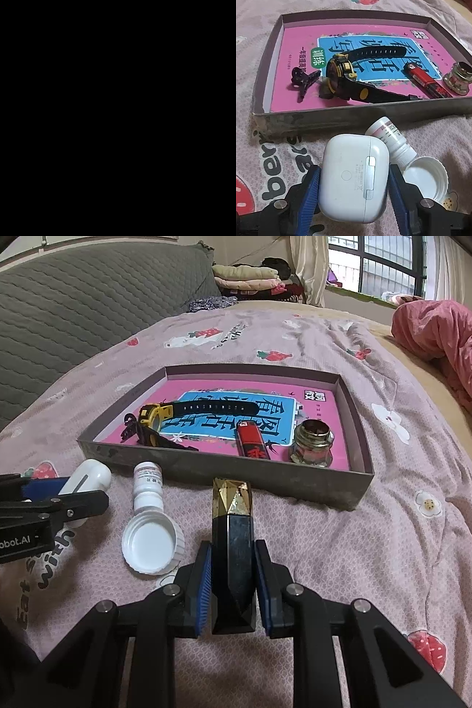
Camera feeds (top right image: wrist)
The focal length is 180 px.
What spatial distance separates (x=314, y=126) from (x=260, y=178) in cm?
6.9

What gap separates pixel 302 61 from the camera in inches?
8.81

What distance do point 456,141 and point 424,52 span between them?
0.544 feet

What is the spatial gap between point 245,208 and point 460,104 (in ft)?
0.796

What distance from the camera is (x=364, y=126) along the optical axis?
17.5 cm

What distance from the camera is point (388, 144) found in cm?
15.1

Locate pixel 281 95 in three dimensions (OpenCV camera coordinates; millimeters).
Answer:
(-79, -24, 184)

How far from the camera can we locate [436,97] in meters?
0.198

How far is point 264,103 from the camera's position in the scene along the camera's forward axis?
165 millimetres

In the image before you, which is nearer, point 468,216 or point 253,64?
point 468,216

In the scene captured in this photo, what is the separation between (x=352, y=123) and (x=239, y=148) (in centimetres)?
11.6

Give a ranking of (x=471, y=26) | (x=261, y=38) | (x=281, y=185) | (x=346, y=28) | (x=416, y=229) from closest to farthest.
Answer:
(x=416, y=229) < (x=281, y=185) < (x=261, y=38) < (x=346, y=28) < (x=471, y=26)

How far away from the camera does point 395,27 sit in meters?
0.314

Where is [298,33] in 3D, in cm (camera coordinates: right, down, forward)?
(-9.3, -14.3, 26.8)

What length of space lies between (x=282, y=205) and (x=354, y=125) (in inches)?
4.22

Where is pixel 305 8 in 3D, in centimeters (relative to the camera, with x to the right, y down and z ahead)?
(-10.1, -22.8, 31.3)

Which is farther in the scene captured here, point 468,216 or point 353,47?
point 353,47

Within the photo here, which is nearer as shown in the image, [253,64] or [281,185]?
[281,185]

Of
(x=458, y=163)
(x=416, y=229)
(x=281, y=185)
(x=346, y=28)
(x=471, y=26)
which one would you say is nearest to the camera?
(x=416, y=229)

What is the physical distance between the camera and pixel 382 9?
0.348 m

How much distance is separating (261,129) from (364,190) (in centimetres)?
11.0

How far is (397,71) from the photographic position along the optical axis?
0.228 m

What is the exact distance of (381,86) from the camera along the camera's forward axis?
0.208 m
